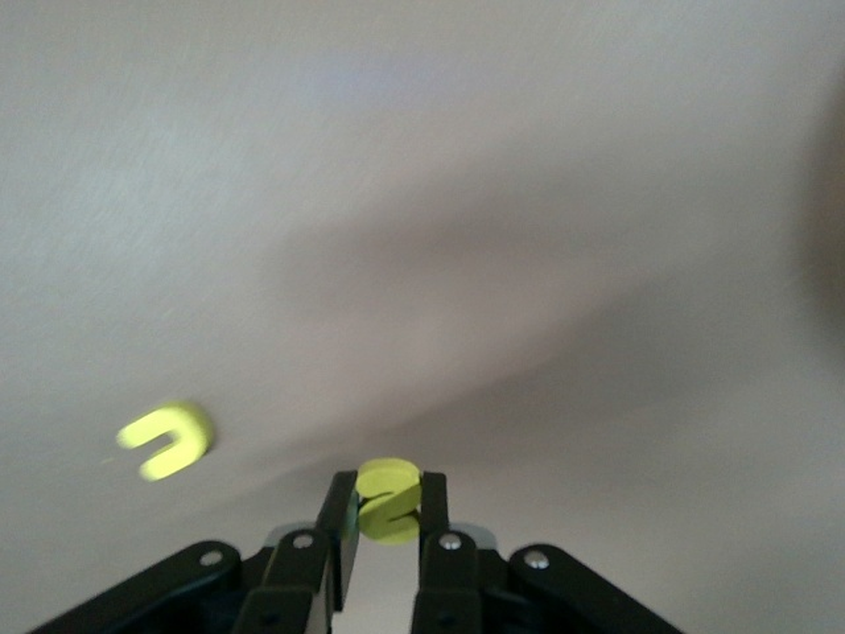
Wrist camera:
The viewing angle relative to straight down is 13 deg.
